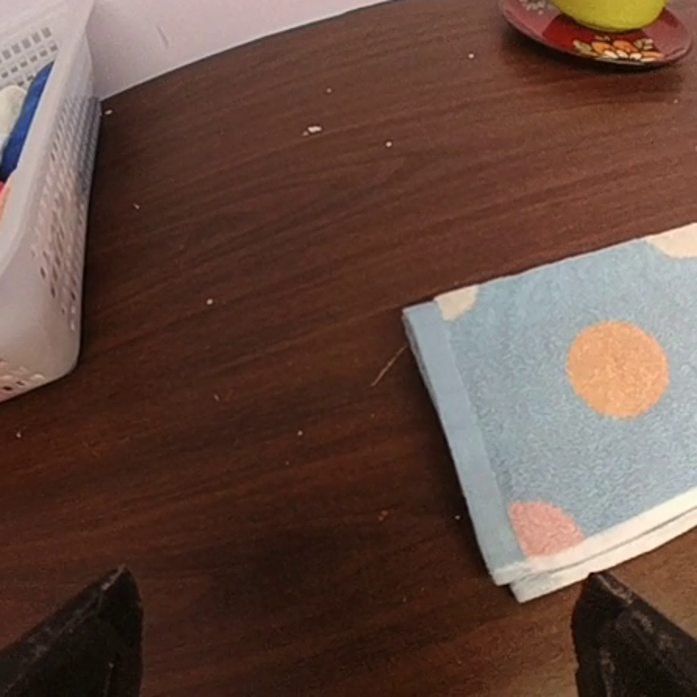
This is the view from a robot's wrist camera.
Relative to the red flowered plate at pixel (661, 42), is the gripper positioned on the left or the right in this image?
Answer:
Left.
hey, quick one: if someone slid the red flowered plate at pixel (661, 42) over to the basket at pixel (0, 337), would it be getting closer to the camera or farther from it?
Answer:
Closer.
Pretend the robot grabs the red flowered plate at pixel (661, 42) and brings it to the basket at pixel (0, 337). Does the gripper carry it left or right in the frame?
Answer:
Left.
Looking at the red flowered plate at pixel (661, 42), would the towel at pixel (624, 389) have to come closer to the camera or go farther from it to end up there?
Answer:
Farther.
